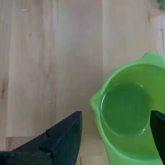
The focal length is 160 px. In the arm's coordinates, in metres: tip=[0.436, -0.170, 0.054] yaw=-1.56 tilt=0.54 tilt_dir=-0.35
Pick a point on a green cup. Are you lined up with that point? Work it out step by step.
Green cup: pixel (142, 119)
Spot straight below the gripper: (102, 115)
Error right in the picture ≈ 0.044 m
Error up in the picture ≈ -0.004 m
Picture right, in the arm's axes = (cos(yaw), sin(yaw)) = (cos(-1.56), sin(-1.56)) = (0.011, -1.000)
Picture up, in the arm's axes = (-sin(yaw), cos(yaw)) = (1.000, 0.011)
Move = error right * picture right + error up * picture up = 0.044 * (0.011, -1.000) + (-0.004) * (1.000, 0.011) = (-0.004, -0.044) m
Goal = tip + move = (0.436, -0.170) + (-0.004, -0.044) = (0.432, -0.214) m
Length of the move = sqrt((-0.004)^2 + (-0.044)^2) = 0.044 m
Lined up (within 0.02 m)? 0.044 >= 0.02, so no
